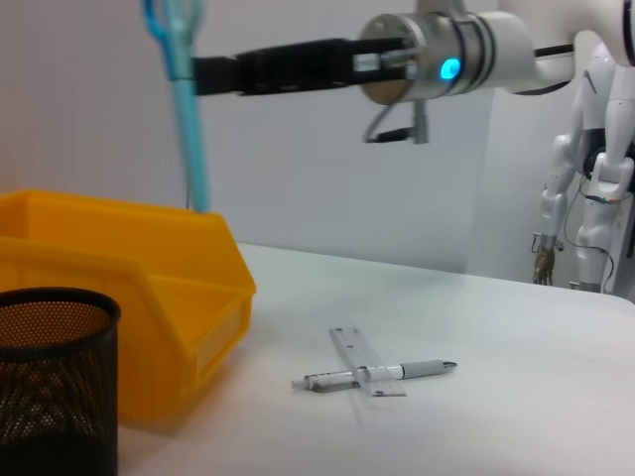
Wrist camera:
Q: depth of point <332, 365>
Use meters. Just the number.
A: 0.518
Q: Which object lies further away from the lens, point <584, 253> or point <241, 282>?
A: point <584, 253>
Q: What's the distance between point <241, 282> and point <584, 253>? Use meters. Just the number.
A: 1.432
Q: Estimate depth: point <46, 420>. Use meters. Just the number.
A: 0.303
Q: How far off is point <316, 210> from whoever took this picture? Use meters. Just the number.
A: 0.831
